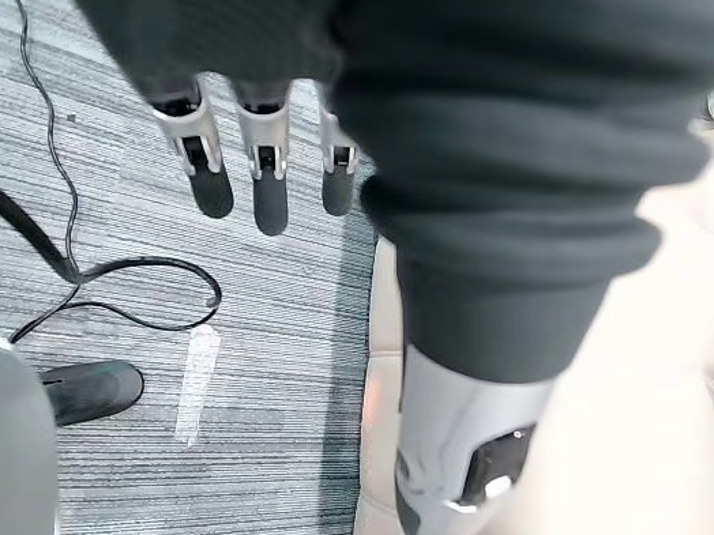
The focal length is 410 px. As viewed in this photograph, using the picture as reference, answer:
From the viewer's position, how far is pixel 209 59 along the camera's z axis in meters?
0.073

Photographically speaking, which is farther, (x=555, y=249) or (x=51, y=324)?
(x=51, y=324)

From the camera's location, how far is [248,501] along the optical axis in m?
0.560

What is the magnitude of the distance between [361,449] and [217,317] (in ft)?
1.039

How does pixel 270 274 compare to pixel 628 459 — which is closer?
pixel 628 459

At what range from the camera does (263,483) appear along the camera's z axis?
57.5 centimetres

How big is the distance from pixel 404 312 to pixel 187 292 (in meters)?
0.570

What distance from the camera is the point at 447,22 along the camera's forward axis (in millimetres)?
50

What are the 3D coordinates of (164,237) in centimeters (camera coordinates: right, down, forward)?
(-27.5, -4.2, 58.0)

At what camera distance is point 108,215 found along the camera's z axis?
0.550 m

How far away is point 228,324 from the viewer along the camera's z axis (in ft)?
1.971

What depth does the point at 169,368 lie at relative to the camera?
54.7 cm

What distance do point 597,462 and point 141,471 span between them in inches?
20.40

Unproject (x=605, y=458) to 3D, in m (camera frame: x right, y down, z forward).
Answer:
(0.211, 0.163, 0.349)

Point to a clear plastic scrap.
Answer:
[199,384]

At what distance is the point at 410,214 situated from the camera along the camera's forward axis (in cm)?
5.9

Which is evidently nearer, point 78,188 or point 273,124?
point 273,124

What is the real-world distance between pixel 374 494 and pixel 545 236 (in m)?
0.648
